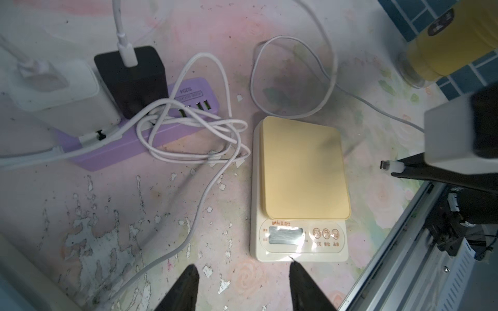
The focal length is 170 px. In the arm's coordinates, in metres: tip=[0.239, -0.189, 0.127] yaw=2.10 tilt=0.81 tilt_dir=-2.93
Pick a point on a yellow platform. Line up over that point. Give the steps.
Yellow platform: pixel (303, 176)
Going straight down, the gripper lands at: (211, 242)
Error right in the image ≈ 0.107 m
Error up in the image ≈ 0.072 m
Image right, in the arm's axes = (cos(yaw), sin(yaw)) = (cos(2.10), sin(2.10)) = (-0.505, 0.863)
Image up, in the arm's axes = (-sin(yaw), cos(yaw)) = (-0.863, -0.505)
Move = error right × image right + error up × image up = 0.107 × (-0.505, 0.863) + 0.072 × (-0.863, -0.505) = (-0.116, 0.056) m
New position = tip + move = (0.239, -0.189) + (-0.116, 0.056) = (0.123, -0.133) m
Length of the move = √((-0.116)² + 0.056²) = 0.129 m
Lined up to begin with (within 0.02 m)? 0.129 ≥ 0.02, so no
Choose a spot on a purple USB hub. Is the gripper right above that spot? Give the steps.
Purple USB hub: pixel (194, 94)
Going straight down, the gripper lands at: (211, 242)
Error right in the image ≈ -0.034 m
Error up in the image ≈ 0.156 m
Image right, in the arm's axes = (cos(yaw), sin(yaw)) = (cos(2.10), sin(2.10)) = (-0.505, 0.863)
Image up, in the arm's axes = (-sin(yaw), cos(yaw)) = (-0.863, -0.505)
Move = error right × image right + error up × image up = -0.034 × (-0.505, 0.863) + 0.156 × (-0.863, -0.505) = (-0.117, -0.108) m
New position = tip + move = (0.239, -0.189) + (-0.117, -0.108) = (0.122, -0.297) m
Length of the move = √((-0.117)² + (-0.108)²) = 0.159 m
Lined up (within 0.02 m)? 0.159 ≥ 0.02, so no
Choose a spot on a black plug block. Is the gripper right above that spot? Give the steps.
Black plug block: pixel (137, 85)
Going straight down, the gripper lands at: (211, 242)
Error right in the image ≈ -0.078 m
Error up in the image ≈ 0.123 m
Image right, in the arm's axes = (cos(yaw), sin(yaw)) = (cos(2.10), sin(2.10)) = (-0.505, 0.863)
Image up, in the arm's axes = (-sin(yaw), cos(yaw)) = (-0.863, -0.505)
Move = error right × image right + error up × image up = -0.078 × (-0.505, 0.863) + 0.123 × (-0.863, -0.505) = (-0.067, -0.129) m
New position = tip + move = (0.239, -0.189) + (-0.067, -0.129) = (0.172, -0.318) m
Length of the move = √((-0.067)² + (-0.129)²) = 0.145 m
Lined up (within 0.02 m)? 0.145 ≥ 0.02, so no
